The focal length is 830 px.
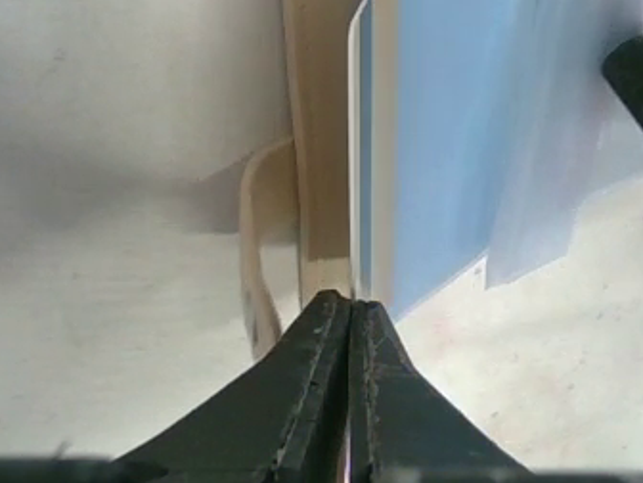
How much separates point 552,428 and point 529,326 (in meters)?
0.09

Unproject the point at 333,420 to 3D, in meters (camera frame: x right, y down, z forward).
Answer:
(0.001, 0.019, 0.090)

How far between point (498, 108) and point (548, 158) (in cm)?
3.5

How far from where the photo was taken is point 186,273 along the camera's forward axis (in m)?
0.19

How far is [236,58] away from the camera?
6.50 inches

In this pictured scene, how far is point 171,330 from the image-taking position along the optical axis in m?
0.19

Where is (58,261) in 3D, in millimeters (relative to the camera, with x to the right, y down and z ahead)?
(-51, 4, 166)

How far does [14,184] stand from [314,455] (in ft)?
0.31

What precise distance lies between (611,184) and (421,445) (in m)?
0.22

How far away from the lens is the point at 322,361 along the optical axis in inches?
4.29

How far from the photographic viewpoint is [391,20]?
18.1 centimetres

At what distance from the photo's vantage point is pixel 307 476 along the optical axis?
74mm

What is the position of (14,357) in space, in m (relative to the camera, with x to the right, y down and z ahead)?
(-0.061, 0.023, 0.171)

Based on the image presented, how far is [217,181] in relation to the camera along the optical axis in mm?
179

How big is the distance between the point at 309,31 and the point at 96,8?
0.149 ft

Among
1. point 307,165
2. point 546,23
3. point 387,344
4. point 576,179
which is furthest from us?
point 576,179

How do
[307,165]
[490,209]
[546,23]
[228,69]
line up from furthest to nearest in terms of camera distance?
[490,209], [546,23], [307,165], [228,69]

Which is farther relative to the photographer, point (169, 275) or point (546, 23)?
point (546, 23)

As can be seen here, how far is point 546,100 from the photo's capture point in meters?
0.23

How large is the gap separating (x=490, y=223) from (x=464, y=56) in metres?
0.06

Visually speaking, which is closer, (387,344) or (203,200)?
(387,344)

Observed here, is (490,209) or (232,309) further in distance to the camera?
(490,209)

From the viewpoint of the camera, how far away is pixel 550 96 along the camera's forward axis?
231 mm
